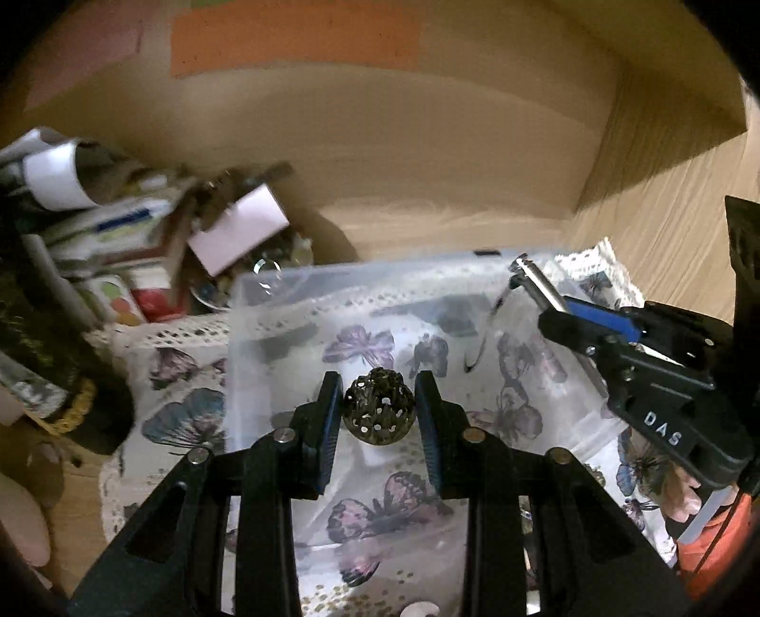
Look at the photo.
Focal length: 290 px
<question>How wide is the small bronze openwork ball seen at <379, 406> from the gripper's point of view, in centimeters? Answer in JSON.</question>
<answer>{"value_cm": 3.0}</answer>
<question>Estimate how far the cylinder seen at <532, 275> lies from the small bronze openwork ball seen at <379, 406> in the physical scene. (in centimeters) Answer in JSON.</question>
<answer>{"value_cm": 11.8}</answer>
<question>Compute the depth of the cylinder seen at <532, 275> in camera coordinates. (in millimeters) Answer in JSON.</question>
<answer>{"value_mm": 157}</answer>
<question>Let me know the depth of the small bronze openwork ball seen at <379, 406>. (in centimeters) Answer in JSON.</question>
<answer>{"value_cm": 10.7}</answer>
